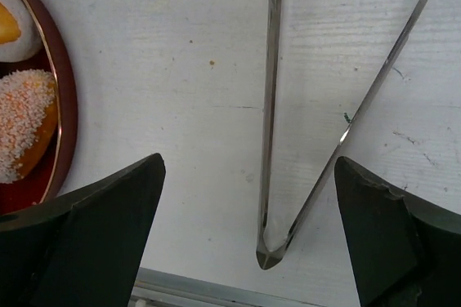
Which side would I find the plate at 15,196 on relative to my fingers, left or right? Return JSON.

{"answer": "left"}

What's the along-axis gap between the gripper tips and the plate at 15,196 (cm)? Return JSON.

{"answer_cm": 6.6}

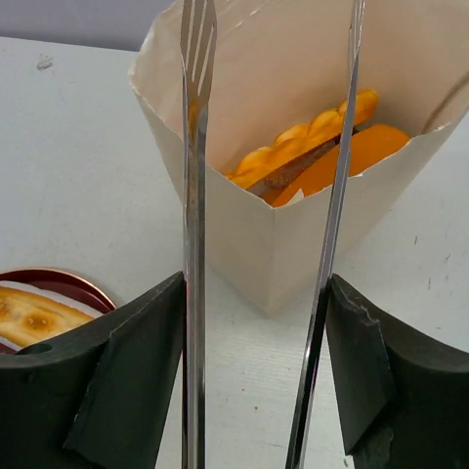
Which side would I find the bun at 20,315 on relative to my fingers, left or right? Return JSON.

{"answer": "left"}

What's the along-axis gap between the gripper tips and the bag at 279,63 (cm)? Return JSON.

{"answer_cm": 27.3}

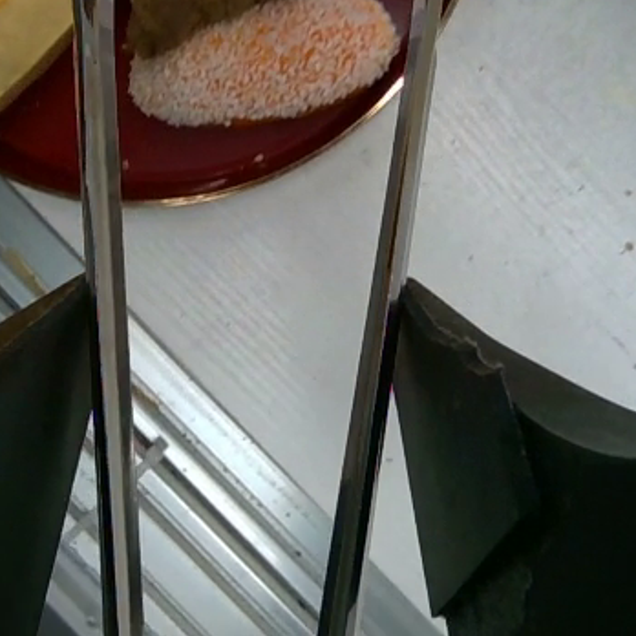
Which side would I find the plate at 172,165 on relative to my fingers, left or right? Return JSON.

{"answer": "left"}

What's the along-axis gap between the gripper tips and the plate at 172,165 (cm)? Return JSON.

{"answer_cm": 14.8}

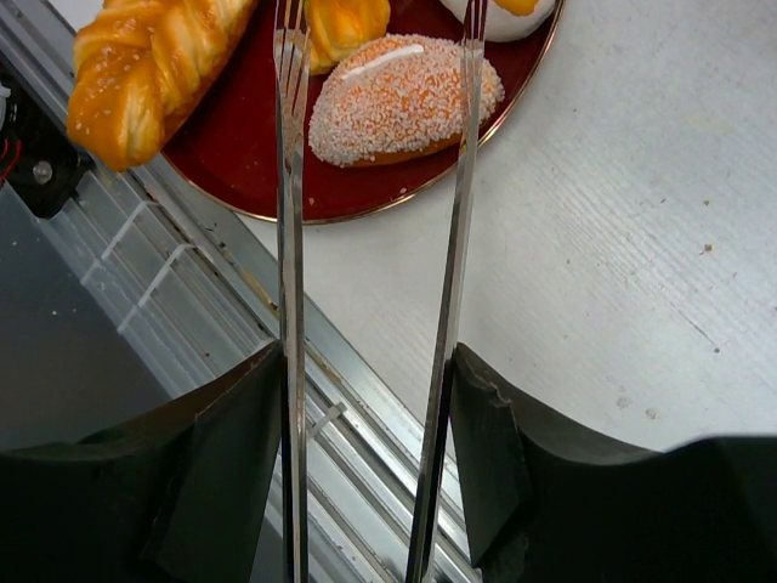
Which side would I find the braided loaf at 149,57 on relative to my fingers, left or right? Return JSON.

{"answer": "left"}

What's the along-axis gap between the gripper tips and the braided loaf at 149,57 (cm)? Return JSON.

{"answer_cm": 22.2}

